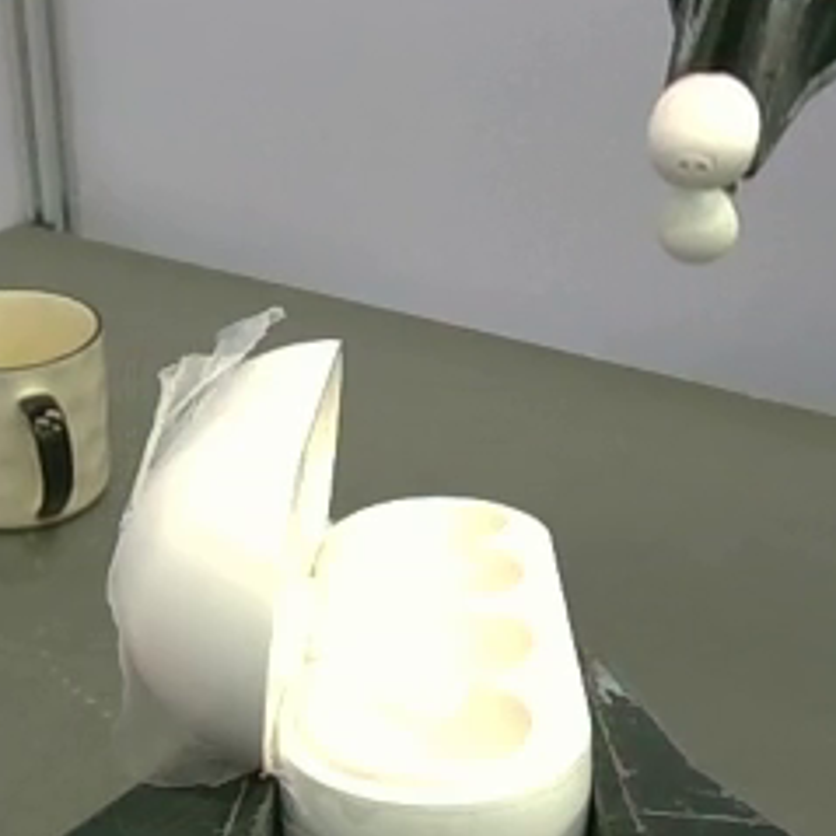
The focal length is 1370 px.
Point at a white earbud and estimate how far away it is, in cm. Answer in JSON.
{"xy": [704, 131], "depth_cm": 19.1}
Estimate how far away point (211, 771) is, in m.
0.105
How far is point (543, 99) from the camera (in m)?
0.840
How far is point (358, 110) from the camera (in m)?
0.897
